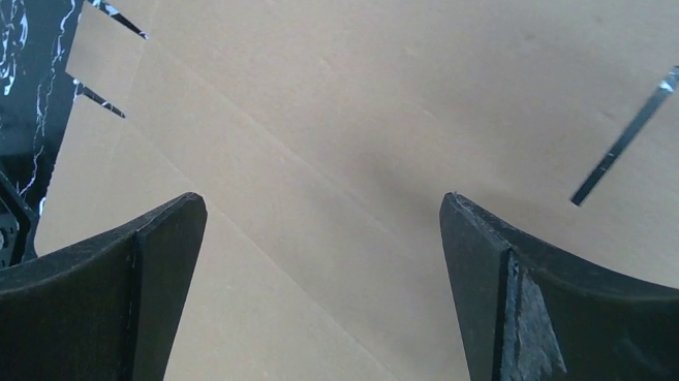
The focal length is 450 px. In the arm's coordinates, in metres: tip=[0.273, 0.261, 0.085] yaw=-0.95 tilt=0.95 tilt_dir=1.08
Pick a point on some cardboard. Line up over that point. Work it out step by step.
Cardboard: pixel (413, 48)
Going straight down, the gripper lands at: (402, 181)
Error right in the picture: about 0.006 m
Error up in the picture: about 0.061 m
Picture right, in the arm's axes = (cos(yaw), sin(yaw)) = (cos(-0.95), sin(-0.95)) = (0.582, -0.813)
Picture up, in the arm's axes = (-sin(yaw), cos(yaw)) = (0.813, 0.582)
Move = error right * picture right + error up * picture up = 0.006 * (0.582, -0.813) + 0.061 * (0.813, 0.582) = (0.053, 0.031) m
New position = tip + move = (0.273, 0.261) + (0.053, 0.031) = (0.326, 0.292) m
Length of the move = sqrt(0.053^2 + 0.031^2) = 0.061 m
Already lined up (within 0.02 m)? 0.061 >= 0.02, so no
